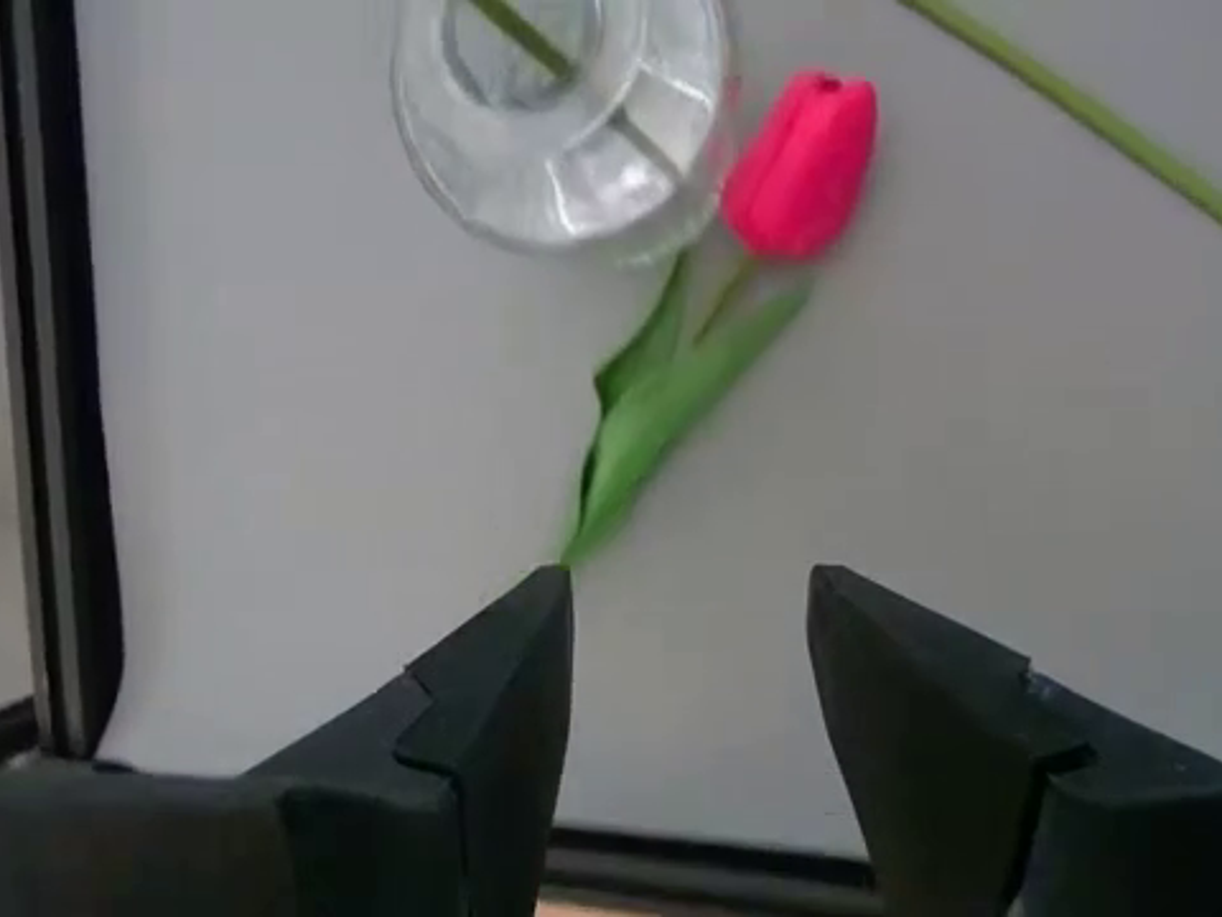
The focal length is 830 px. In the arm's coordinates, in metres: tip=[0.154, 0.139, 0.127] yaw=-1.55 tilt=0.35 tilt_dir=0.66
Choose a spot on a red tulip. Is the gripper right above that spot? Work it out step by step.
Red tulip: at (793, 187)
Where the gripper would land: (762, 503)
Offset right in the picture ~ 0.009 m
Offset up in the picture ~ 0.082 m
Picture right, in the arm's axes = (cos(yaw), sin(yaw)) = (cos(-1.55), sin(-1.55)) = (0.021, -1.000)
Picture up, in the arm's axes = (-sin(yaw), cos(yaw)) = (1.000, 0.021)
Move = offset right * picture right + offset up * picture up = 0.009 * (0.021, -1.000) + 0.082 * (1.000, 0.021) = (0.082, -0.007) m
New position = tip + move = (0.154, 0.139) + (0.082, -0.007) = (0.236, 0.132) m
Distance to move = sqrt(0.082**2 + (-0.007)**2) = 0.082 m
Lined up (within 0.02 m)? 0.082 >= 0.02, so no
